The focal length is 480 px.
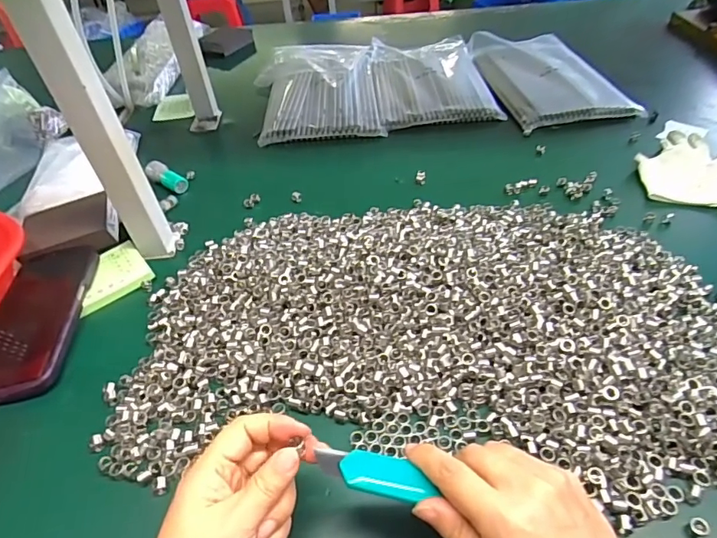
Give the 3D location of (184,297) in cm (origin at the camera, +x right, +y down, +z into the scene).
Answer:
(-16.8, 2.8, 47.3)

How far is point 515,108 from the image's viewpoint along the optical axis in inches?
28.07

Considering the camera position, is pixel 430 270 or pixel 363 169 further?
pixel 363 169

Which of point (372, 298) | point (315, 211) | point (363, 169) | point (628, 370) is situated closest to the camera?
point (628, 370)

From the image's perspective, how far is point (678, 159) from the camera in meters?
0.568

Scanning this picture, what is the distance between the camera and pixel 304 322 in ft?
1.406

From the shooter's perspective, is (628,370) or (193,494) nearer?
(193,494)

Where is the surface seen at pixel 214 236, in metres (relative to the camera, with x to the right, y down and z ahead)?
(-0.165, -0.038, 0.563)

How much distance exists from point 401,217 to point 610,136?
1.195 feet

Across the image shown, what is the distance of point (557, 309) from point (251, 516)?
0.292 m

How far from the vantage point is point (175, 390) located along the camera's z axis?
398 millimetres

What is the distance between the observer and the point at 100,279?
0.504 meters

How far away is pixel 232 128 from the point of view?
0.776m

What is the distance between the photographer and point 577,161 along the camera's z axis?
0.624m

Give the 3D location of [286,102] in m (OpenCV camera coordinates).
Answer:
(-0.115, -0.268, 0.773)

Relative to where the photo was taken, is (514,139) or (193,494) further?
(514,139)

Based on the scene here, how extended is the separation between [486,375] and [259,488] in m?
0.194

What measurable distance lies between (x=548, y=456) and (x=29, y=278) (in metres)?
0.516

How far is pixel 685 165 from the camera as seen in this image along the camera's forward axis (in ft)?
1.835

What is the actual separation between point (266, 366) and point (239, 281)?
4.13 inches

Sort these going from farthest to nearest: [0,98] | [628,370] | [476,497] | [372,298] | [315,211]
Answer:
[0,98] → [315,211] → [372,298] → [628,370] → [476,497]

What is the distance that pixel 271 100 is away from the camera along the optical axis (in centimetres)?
80.2

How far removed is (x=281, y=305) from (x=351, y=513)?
19.3 centimetres
